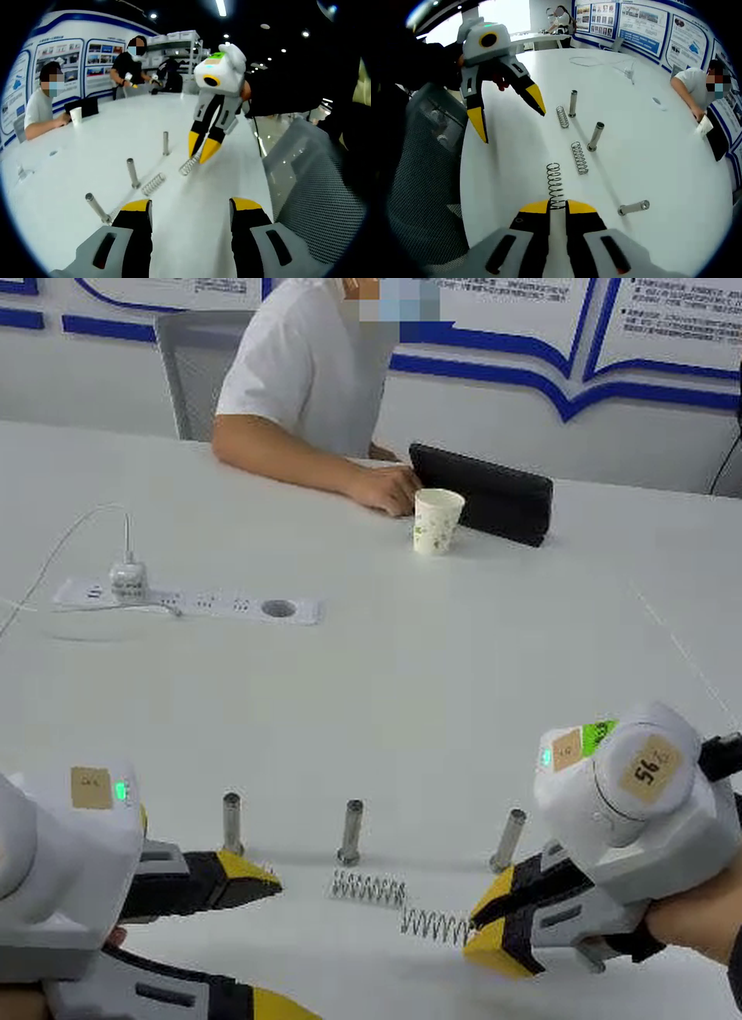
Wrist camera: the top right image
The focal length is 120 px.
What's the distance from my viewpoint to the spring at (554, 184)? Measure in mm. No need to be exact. approx. 168 millimeters
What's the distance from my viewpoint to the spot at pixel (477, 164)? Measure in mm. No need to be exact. approx. 184 millimeters
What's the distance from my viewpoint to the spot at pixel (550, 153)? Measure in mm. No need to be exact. approx. 200 millimeters
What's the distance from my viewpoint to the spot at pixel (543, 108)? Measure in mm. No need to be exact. approx. 165 millimeters
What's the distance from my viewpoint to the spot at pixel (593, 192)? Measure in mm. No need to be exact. approx. 162 millimeters
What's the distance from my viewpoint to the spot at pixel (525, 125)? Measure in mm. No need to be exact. approx. 235 millimeters
